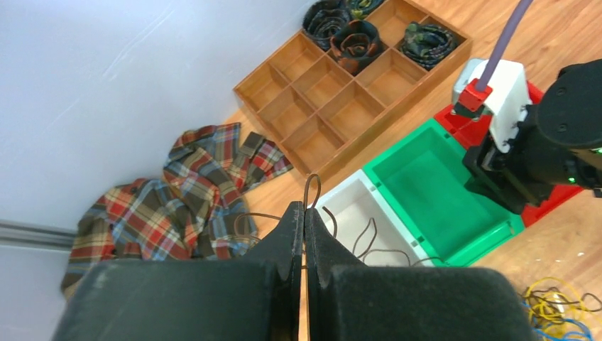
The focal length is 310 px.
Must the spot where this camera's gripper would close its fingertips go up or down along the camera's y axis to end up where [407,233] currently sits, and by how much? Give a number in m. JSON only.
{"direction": "down", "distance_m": 0.056}

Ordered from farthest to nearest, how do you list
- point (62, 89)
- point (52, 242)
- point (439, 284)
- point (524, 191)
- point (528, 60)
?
1. point (52, 242)
2. point (528, 60)
3. point (62, 89)
4. point (524, 191)
5. point (439, 284)

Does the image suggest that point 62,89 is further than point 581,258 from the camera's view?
Yes

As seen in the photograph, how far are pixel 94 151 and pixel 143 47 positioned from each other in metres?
0.21

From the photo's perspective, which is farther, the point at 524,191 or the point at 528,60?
the point at 528,60

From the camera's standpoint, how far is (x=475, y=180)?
0.34 m

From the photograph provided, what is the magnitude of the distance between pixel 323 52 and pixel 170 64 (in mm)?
266

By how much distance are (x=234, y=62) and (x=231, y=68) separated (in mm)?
14

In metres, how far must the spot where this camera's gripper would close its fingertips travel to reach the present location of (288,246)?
0.06

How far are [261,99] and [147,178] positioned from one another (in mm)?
288

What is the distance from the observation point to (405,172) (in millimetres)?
487

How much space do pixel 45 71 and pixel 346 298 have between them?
1.753 ft

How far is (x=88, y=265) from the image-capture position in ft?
1.87

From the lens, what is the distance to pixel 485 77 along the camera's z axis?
0.805 ft

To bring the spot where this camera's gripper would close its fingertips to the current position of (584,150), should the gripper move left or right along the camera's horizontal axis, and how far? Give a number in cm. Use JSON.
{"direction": "right", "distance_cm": 17.1}

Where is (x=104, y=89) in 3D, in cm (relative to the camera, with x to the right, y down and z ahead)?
(-31.0, -12.9, 46.5)

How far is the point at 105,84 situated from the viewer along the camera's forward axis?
461mm

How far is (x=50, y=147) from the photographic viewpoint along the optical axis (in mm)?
477

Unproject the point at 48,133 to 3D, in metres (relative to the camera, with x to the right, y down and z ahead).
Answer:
(-0.392, -0.061, 0.460)

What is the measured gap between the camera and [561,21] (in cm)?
48.6

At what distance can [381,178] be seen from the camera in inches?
18.59

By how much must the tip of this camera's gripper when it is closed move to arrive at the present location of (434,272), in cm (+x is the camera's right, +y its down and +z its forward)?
(1.5, -0.7, -11.5)

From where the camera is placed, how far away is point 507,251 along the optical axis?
0.41 m

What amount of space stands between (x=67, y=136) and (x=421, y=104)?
0.58m

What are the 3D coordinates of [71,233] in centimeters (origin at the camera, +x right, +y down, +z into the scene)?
(-47.3, 12.0, 60.9)

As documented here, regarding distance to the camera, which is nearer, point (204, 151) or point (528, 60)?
point (528, 60)

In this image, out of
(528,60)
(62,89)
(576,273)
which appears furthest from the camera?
(528,60)
